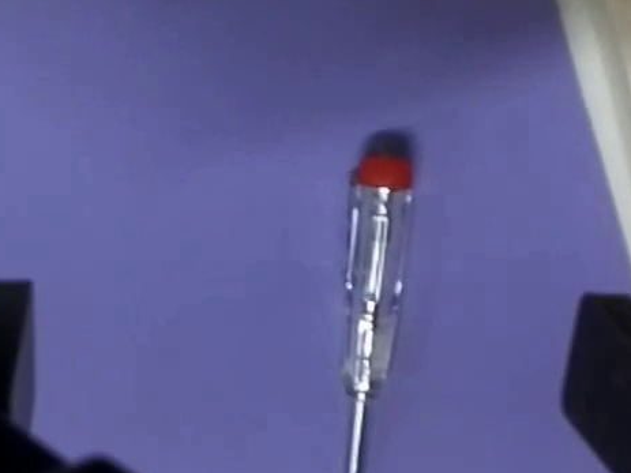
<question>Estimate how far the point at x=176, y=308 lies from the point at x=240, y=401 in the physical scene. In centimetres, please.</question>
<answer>3.7</answer>
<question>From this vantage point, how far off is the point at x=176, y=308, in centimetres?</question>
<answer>31.6</answer>
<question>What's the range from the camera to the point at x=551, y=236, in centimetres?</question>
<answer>31.3</answer>
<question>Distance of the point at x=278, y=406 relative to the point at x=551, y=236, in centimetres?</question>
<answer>9.7</answer>
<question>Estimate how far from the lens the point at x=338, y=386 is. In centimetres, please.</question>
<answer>32.3</answer>
